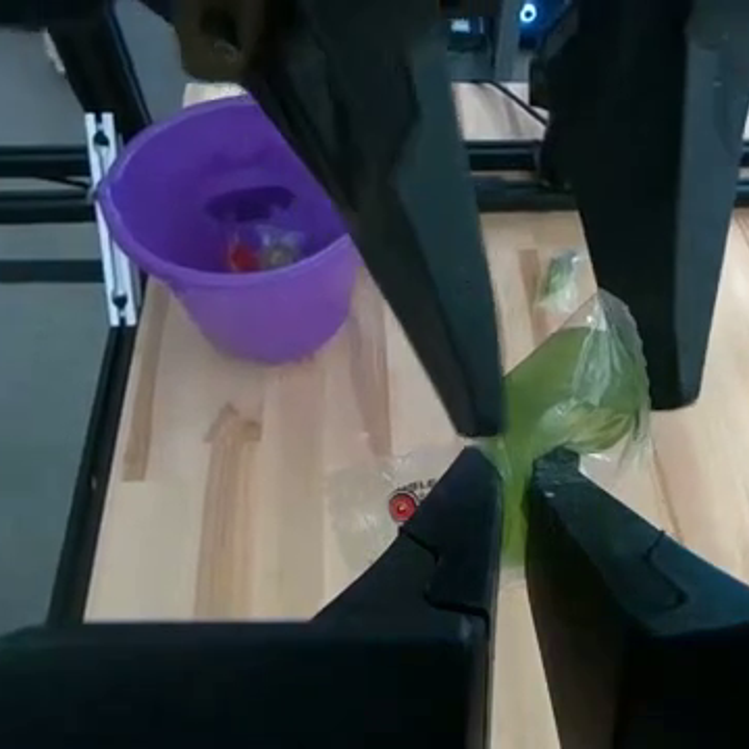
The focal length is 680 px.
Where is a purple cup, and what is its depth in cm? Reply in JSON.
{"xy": [207, 184], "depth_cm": 48.2}
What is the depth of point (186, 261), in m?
0.477
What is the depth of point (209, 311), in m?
0.412
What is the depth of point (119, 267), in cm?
50.1
